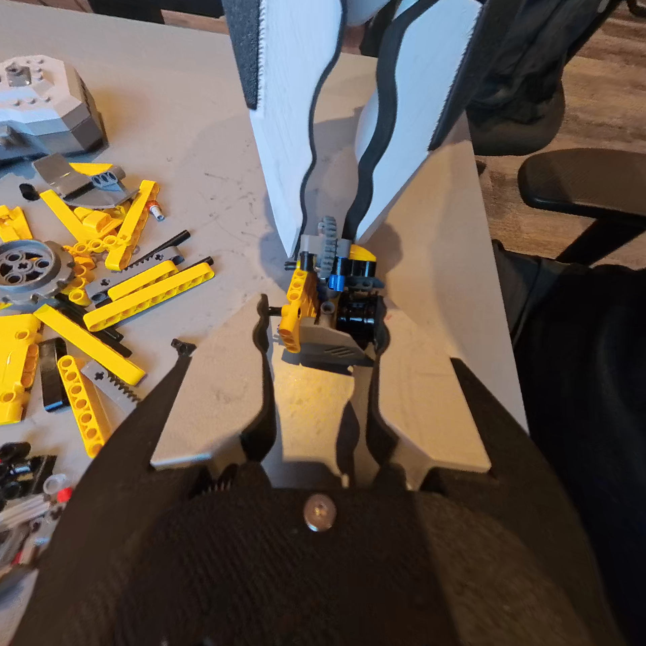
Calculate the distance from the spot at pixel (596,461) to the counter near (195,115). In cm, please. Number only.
39.2

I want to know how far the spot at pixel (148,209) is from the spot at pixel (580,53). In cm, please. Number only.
276.2

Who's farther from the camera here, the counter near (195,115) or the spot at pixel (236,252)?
counter near (195,115)

